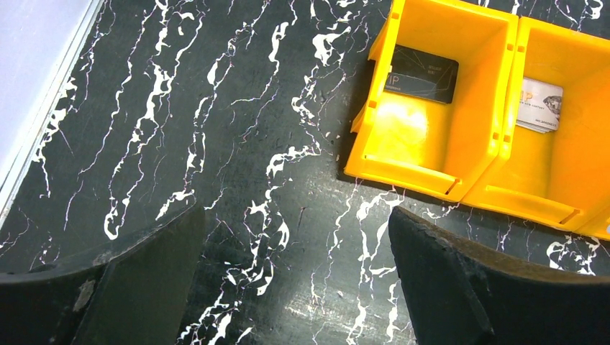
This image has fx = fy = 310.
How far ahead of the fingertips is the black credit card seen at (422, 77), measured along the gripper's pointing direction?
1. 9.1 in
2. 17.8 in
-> 1
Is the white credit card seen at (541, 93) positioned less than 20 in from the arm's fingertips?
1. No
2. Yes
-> 2
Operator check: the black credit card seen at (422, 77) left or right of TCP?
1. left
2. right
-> 2
